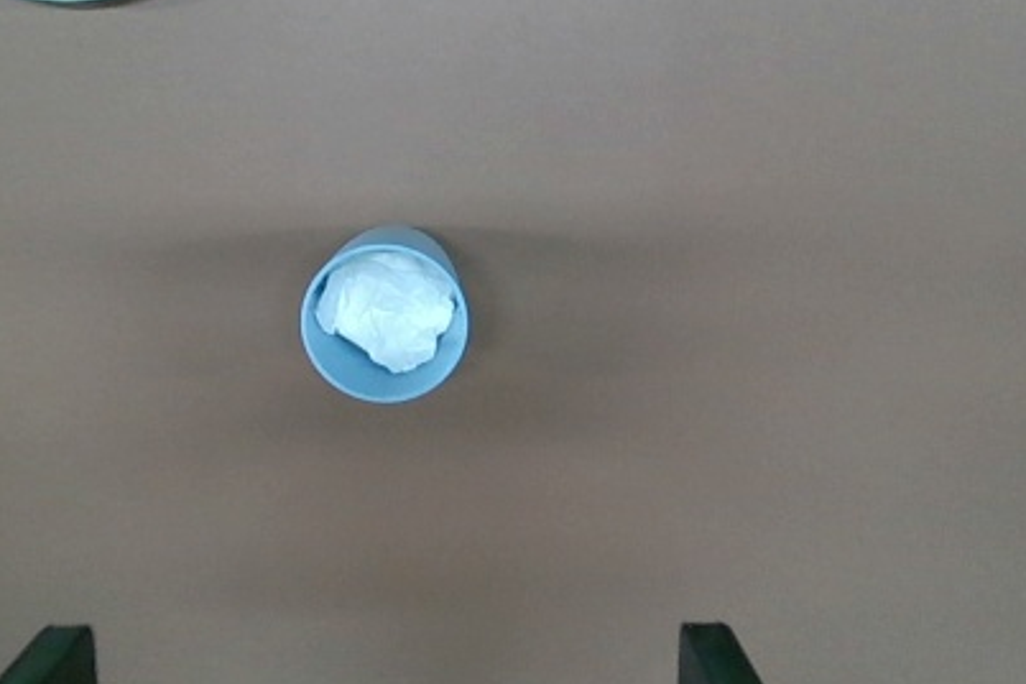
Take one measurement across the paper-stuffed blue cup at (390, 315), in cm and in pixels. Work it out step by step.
True span ~ 8.3 cm
Edges: (309, 356), (457, 282)
Apparent span = sqrt((457 - 309)**2 + (356 - 282)**2) = 165 px
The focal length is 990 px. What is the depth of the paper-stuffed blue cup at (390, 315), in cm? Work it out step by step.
Depth = focal length * true span / apparent span = 990 * 8.3 / 165 = 49.8 cm
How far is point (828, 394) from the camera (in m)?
0.588
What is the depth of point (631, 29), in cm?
53.6
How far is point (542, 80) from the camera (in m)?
0.543
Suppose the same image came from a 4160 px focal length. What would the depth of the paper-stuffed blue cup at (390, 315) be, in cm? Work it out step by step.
Depth = focal length * true span / apparent span = 4160 * 8.3 / 165 = 209.3 cm
